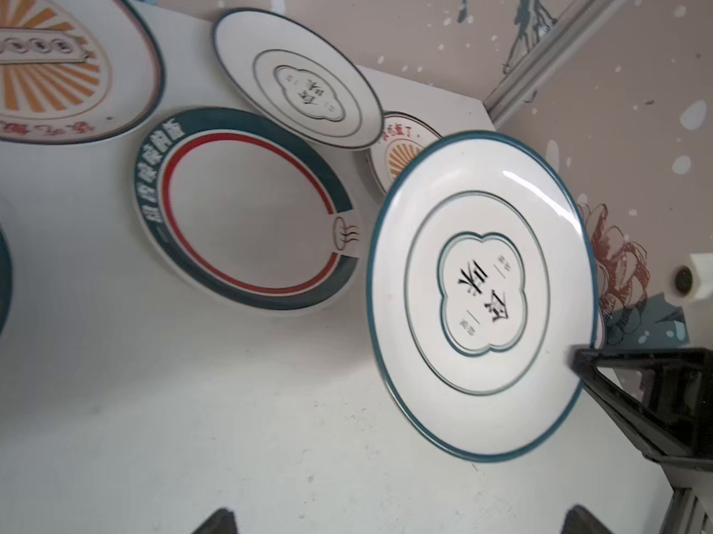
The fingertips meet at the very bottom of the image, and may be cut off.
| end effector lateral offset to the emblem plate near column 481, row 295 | right 53 mm |
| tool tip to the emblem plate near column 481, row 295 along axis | 140 mm |
